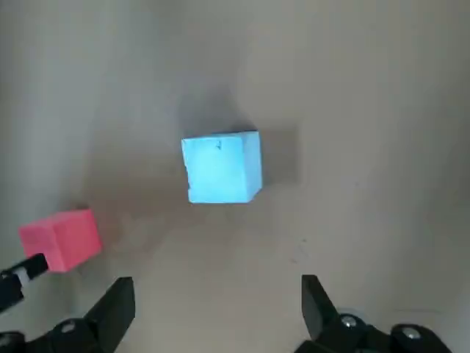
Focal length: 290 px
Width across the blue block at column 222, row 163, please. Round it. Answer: 7 cm
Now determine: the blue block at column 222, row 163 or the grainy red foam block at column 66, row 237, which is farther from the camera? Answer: the grainy red foam block
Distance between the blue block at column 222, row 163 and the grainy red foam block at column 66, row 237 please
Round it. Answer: 24 cm
